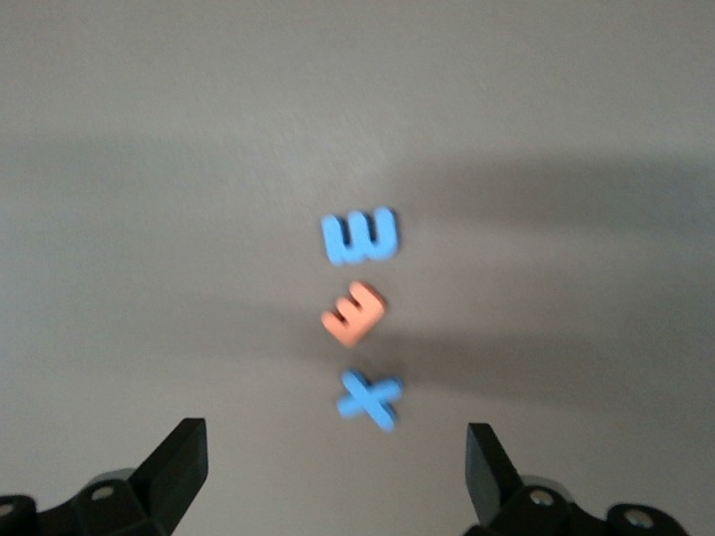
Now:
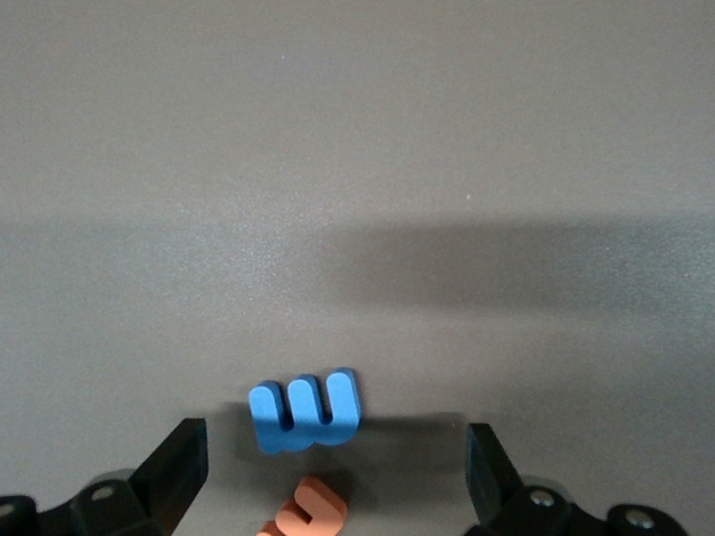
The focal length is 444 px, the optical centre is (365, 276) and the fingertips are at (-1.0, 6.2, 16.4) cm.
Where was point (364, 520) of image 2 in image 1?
[415, 388]
